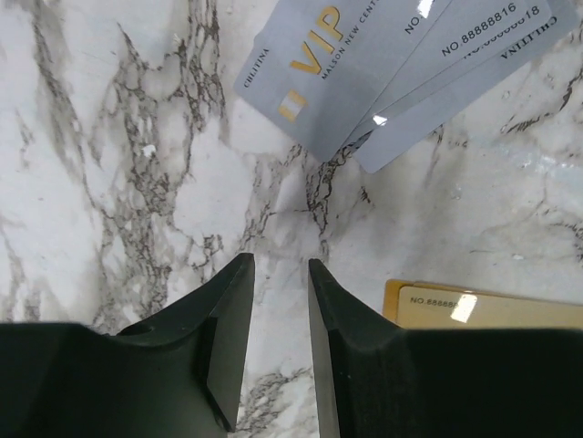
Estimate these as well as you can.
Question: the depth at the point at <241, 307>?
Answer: ~0.111 m

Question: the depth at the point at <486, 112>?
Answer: ~0.132 m

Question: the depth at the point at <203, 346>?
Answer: ~0.068 m

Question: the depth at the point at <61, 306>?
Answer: ~0.253 m

